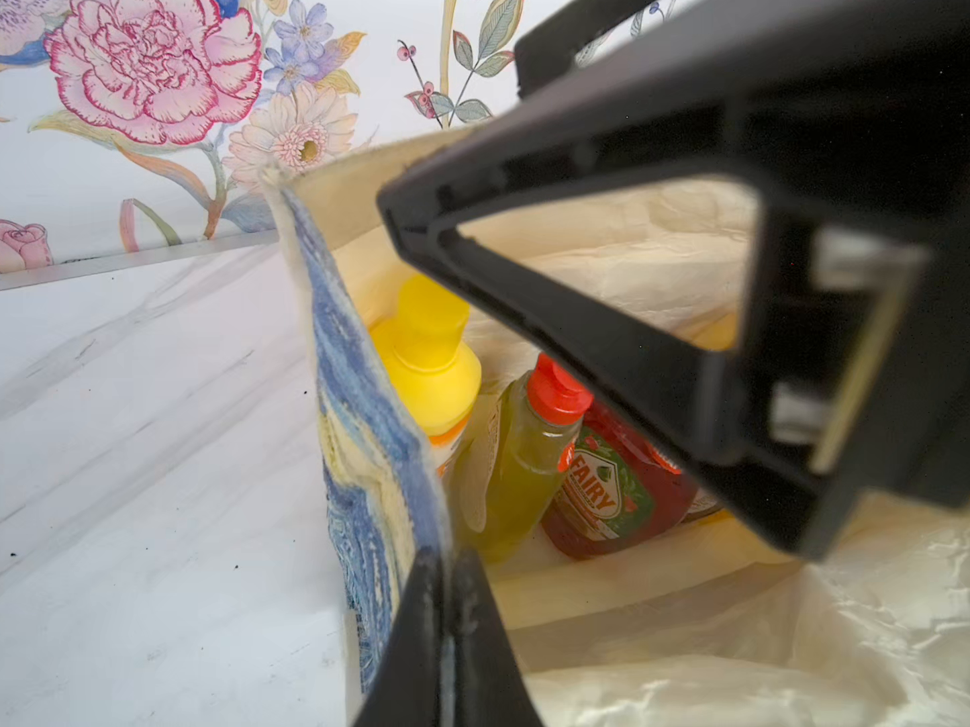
**Fingertips: closer than 30 cm to the bottle @ <511, 465>?**
Yes.

